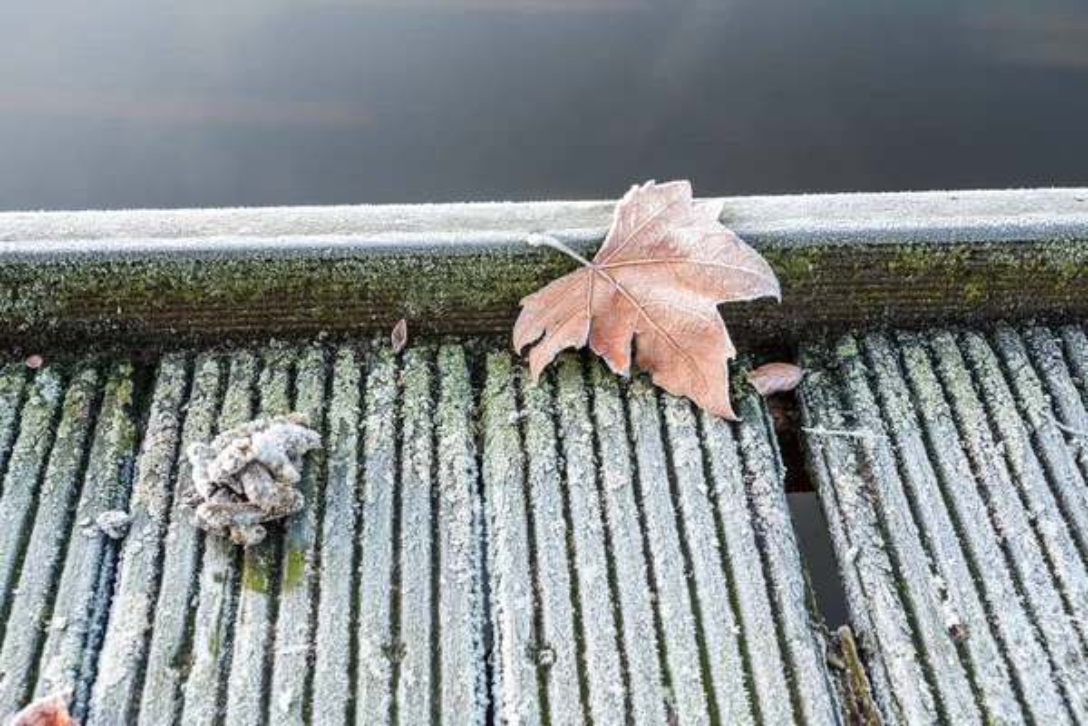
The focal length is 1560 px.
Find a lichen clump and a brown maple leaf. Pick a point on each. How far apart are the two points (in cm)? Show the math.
Lichen clump: pixel (249, 476), depth ≈ 70.1 cm
Brown maple leaf: pixel (651, 296), depth ≈ 75.1 cm
Gap in the image plane ≈ 20.2 cm
Depth gap = 75.1 - 70.1 = 5.0 cm
Total distance = √(gap in the image plane² + depth gap²) = √(20.2² + 5.0²) = 20.8 cm
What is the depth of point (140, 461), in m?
0.733
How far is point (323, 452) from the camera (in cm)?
73.6
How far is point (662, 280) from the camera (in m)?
0.751
